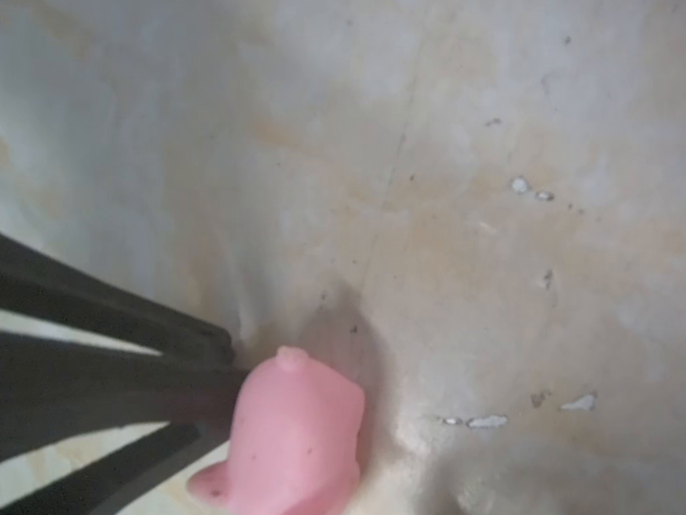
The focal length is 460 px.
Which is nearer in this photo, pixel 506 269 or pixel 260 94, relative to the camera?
pixel 506 269

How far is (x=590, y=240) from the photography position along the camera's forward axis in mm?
91

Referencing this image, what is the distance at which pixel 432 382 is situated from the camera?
10.9 cm

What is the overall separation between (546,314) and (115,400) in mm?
87

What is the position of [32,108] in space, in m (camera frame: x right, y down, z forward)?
(-0.105, -0.047, 0.190)

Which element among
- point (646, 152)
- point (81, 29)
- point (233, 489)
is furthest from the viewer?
point (81, 29)

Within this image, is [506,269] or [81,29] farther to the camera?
[81,29]

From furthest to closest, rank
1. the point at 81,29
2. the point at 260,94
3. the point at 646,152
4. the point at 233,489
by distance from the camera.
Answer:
1. the point at 81,29
2. the point at 260,94
3. the point at 233,489
4. the point at 646,152

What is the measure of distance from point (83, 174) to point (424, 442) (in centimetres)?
14.2

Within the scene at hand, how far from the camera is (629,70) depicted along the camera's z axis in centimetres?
8.9

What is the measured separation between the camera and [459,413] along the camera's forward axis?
105mm

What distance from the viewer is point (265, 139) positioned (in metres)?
0.137

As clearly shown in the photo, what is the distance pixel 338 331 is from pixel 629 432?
74 mm

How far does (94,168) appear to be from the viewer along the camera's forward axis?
0.570ft

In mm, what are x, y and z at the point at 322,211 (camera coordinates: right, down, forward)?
(-4, -11, 127)

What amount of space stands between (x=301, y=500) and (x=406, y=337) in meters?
0.043

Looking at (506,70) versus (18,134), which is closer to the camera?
(506,70)

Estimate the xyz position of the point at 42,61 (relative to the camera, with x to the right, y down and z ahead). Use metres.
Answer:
(-0.100, -0.061, 0.187)

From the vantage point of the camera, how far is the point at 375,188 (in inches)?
4.69

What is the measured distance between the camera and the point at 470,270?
0.105 m

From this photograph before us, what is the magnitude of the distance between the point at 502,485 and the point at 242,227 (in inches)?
3.80

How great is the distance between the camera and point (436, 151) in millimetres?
111
